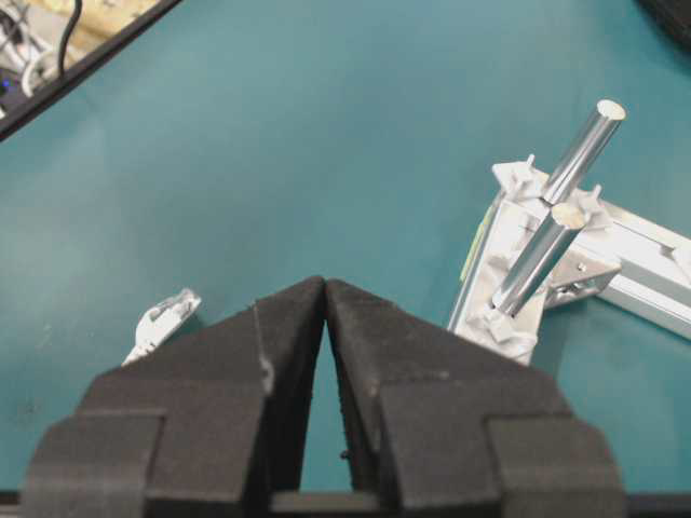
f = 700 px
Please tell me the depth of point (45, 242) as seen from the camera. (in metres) ~0.270 m.
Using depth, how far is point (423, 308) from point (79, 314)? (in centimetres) ~13.2 cm.
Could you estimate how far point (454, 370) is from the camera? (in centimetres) ~8.6 cm.
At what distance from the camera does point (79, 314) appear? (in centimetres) ~25.5 cm.
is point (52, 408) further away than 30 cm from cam No.
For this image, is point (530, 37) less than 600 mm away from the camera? Yes.
